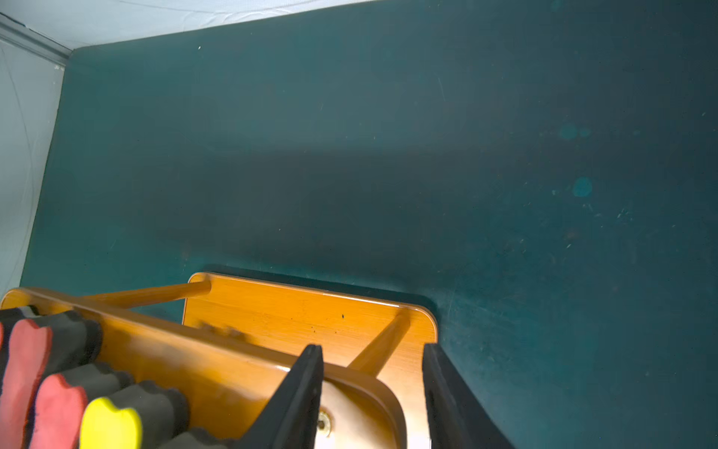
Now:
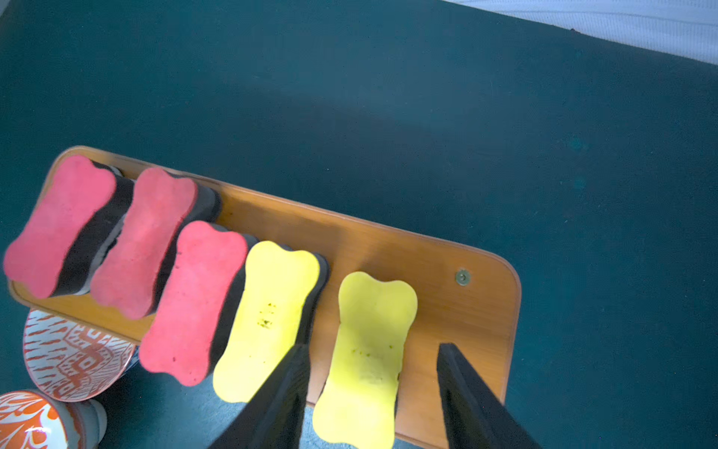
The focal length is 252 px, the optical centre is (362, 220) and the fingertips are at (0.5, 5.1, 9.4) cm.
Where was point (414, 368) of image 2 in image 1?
out of view
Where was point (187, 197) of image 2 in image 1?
[41, 350]
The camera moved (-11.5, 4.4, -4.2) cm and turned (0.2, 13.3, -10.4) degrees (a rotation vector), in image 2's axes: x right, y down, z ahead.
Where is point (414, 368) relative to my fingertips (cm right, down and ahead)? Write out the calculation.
In image 1: out of view, so can't triangulate
Estimated depth: about 13.2 cm
Right of the camera: about 2.7 cm
Down from the camera: about 7.2 cm
From the fingertips = (right, down, depth) - fingertips = (2.7, 7.2, 13.2) - (0.5, 5.1, 9.4) = (2.2, 2.1, 3.8) cm
Is that point where the fingertips would close? no
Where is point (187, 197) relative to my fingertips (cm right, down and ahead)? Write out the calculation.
In image 1: (41, 350)
Lens distortion: small
Without the rotation = (41, 350) rotated by (-0.2, -13.3, 10.4) degrees = (-218, 318)
Parallax in x = -218 - 187 = -405 px
Pixels from centre = -218 - 362 = -580 px
Depth = (focal length * move right - pixels from centre * move ahead) / parallax = (252 * (-11.5) - (-580) * (-4.2)) / (-405) = (-2898 - 2436) / (-405) = -5334 / (-405) = 13.2 cm
Right of the camera = (x - centre x) * depth / focal length = (187 - 362) * 13.2 / 252 = -9.2 cm
Down from the camera = (y - centre y) * depth / focal length = (197 - 220) * 13.2 / 252 = -1.2 cm
From the fingertips = (right, down, depth) - fingertips = (-9.2, -1.2, 13.2) - (0.5, 5.1, 9.4) = (-9.7, -6.3, 3.8) cm
Is that point where the fingertips would close? no
